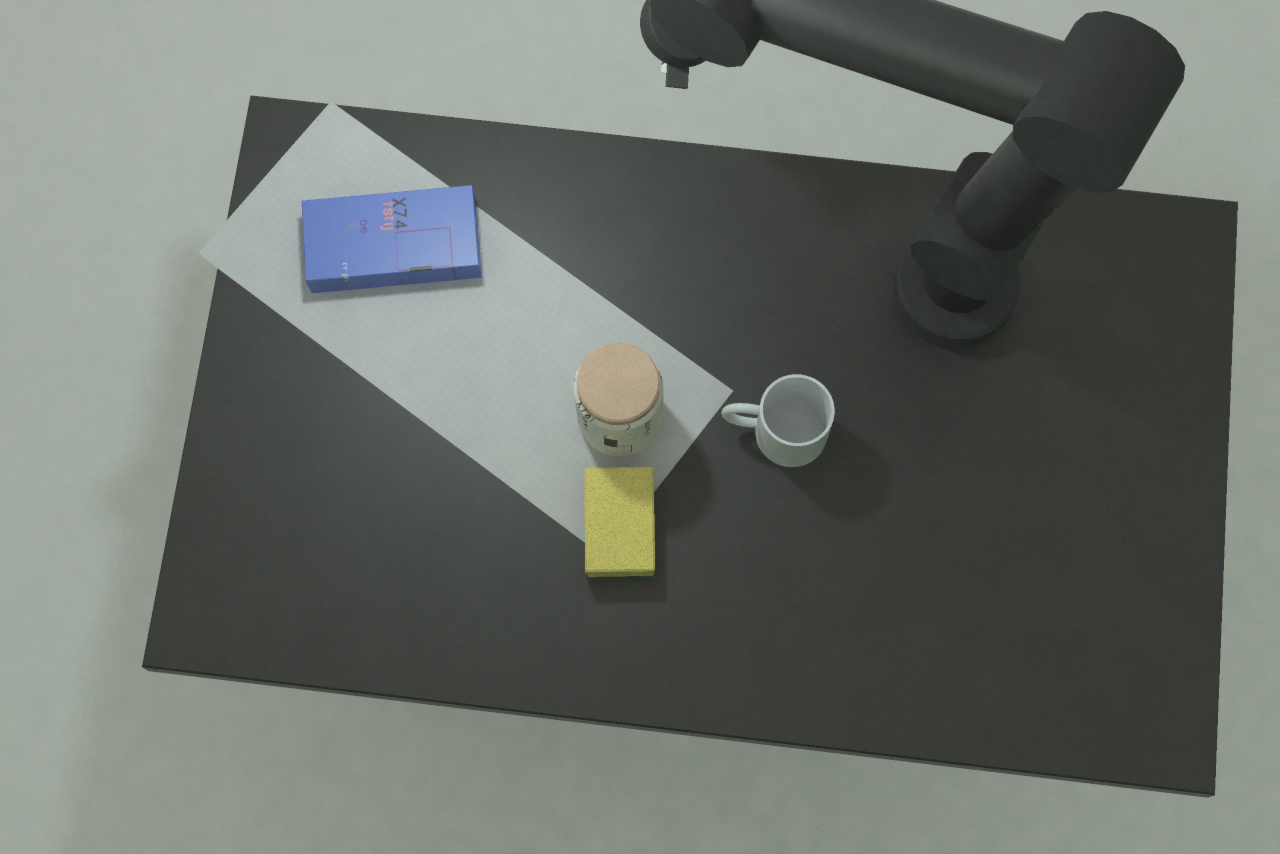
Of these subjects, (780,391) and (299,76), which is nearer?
(780,391)

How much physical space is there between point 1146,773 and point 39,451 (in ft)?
5.058

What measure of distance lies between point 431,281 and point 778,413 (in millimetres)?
389

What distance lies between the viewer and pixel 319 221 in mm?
2033

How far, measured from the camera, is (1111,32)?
60.04 inches

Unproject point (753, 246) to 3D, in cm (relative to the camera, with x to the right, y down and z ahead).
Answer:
(12.0, -19.1, 206.4)

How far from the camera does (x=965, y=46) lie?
156.1cm

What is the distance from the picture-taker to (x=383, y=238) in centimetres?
202.7

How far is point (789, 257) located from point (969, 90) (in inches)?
20.12

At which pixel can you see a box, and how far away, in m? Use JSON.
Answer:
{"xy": [391, 239], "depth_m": 2.027}

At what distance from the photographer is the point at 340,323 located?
2043 mm

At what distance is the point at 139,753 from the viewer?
100.29 inches

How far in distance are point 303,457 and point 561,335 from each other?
29.4cm

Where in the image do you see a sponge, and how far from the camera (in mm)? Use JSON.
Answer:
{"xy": [619, 522], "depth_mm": 1949}

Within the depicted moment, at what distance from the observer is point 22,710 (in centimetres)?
256.4

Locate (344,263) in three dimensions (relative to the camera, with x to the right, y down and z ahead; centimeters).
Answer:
(-30.5, -16.9, 202.0)

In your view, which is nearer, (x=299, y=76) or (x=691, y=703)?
(x=691, y=703)

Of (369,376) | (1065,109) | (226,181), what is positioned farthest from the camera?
(226,181)

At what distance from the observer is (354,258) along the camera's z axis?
79.59 inches
